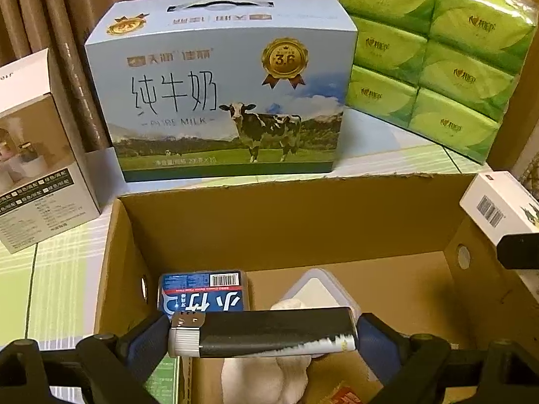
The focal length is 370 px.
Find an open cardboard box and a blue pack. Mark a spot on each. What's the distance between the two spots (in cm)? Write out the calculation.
Open cardboard box: pixel (293, 221), depth ≈ 31.8 cm
Blue pack: pixel (202, 292), depth ≈ 32.7 cm
Gap in the image plane ≈ 10.3 cm
Depth gap = 32.7 - 31.8 = 0.9 cm
Total distance = √(gap in the image plane² + depth gap²) = √(10.3² + 0.9²) = 10.3 cm
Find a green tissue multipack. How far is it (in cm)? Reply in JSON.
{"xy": [432, 63], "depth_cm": 42.4}
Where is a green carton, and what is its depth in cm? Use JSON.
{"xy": [165, 381], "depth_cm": 25.5}
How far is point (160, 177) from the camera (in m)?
0.450
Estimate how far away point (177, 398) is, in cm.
25.0
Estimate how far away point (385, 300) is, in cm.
35.9
